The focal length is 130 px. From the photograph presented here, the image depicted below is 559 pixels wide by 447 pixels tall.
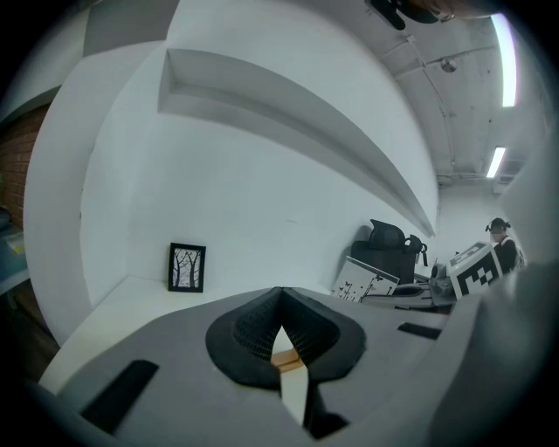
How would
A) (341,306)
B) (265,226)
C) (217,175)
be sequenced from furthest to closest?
(265,226) > (217,175) > (341,306)

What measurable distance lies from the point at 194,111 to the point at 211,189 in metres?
0.30

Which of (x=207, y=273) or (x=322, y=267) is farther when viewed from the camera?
(x=322, y=267)

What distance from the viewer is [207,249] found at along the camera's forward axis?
39.9cm

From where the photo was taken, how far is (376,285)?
6.43 inches

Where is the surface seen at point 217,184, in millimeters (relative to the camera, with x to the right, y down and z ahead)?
(-203, -124, 397)

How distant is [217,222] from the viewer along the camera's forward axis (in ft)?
1.34

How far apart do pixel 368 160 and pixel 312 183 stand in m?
0.45

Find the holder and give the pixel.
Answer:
(286, 357)

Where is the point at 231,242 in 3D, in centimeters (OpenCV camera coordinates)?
(-16.6, 6.7, 43.3)

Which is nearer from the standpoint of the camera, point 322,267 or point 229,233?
point 229,233

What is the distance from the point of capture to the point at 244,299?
83 millimetres

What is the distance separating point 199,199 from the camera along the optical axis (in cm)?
37.7

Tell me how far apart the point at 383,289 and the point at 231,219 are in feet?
1.42

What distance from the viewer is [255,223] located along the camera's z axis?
0.46 m

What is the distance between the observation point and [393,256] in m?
0.72

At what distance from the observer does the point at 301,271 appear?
0.57 metres

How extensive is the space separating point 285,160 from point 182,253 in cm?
49.0
